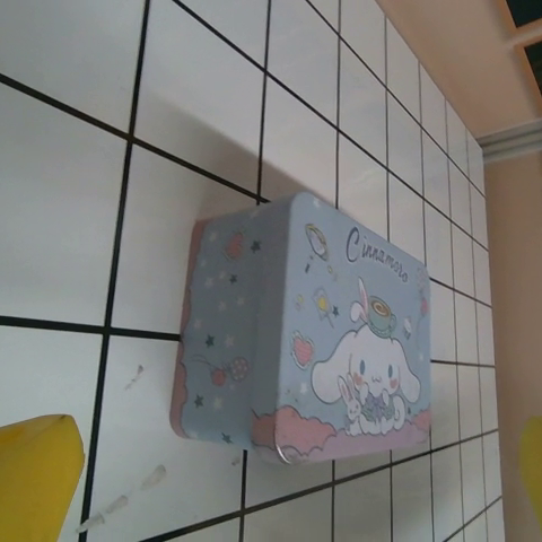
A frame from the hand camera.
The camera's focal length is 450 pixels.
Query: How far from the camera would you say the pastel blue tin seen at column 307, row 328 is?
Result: Around 212 mm.
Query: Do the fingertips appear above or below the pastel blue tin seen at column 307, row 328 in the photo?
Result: In the photo, the fingertips are below the pastel blue tin seen at column 307, row 328.
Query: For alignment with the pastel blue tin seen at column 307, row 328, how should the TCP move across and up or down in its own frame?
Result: Go 5 mm to the right and 45 mm down.
